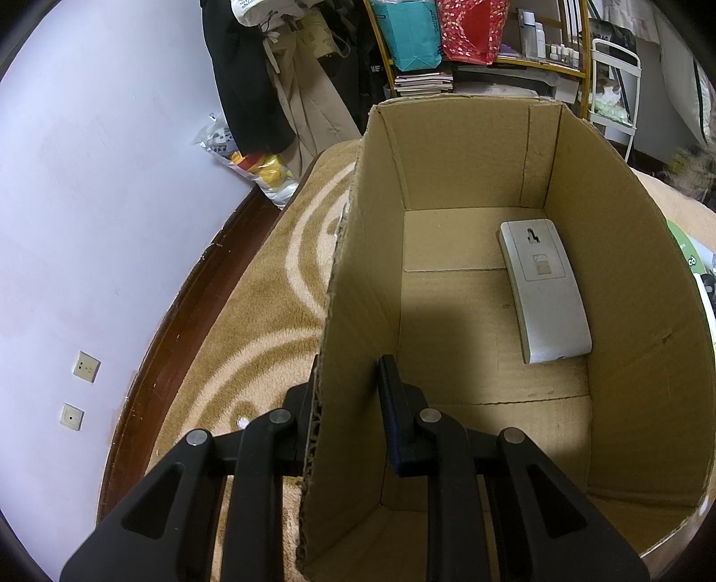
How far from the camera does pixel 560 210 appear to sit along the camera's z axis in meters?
0.166

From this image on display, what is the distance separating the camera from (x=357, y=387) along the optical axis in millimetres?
95

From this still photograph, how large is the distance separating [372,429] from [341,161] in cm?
37.5

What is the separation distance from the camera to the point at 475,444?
0.214 feet

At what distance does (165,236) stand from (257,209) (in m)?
0.428

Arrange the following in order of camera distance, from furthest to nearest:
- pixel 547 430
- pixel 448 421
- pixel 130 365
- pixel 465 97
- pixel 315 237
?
pixel 130 365
pixel 315 237
pixel 465 97
pixel 547 430
pixel 448 421

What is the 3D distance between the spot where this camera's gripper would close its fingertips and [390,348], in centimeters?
3.0

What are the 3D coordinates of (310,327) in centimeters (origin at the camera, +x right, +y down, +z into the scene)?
(-3.6, 2.8, 22.2)

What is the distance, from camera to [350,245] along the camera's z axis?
0.095 m

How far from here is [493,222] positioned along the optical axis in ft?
0.674

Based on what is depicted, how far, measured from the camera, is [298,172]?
0.912m

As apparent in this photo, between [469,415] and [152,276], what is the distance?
0.983 m

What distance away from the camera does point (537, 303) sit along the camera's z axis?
6.00 inches

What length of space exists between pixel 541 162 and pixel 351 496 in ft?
0.805

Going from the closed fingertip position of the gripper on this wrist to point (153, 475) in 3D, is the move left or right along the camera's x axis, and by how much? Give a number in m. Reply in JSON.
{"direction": "left", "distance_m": 0.051}

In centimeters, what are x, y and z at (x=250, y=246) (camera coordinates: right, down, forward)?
(-41.4, -18.5, 103.9)

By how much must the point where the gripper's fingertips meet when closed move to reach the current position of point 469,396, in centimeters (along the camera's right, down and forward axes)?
(7.0, 2.8, 1.7)

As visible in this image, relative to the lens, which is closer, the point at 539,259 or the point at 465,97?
the point at 465,97

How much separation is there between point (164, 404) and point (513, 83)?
166.1 centimetres

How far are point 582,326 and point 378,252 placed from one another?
0.477 feet

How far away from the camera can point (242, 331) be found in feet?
0.797

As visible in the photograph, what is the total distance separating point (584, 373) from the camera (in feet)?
0.416

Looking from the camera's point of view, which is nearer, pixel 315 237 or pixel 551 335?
pixel 551 335

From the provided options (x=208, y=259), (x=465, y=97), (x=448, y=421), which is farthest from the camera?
(x=208, y=259)

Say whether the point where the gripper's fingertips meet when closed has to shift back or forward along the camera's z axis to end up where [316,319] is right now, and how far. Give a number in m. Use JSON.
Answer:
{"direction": "forward", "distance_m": 0.094}

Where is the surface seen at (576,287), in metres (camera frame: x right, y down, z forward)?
(0.157, -0.004, 0.147)

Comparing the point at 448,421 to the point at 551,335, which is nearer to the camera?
the point at 448,421
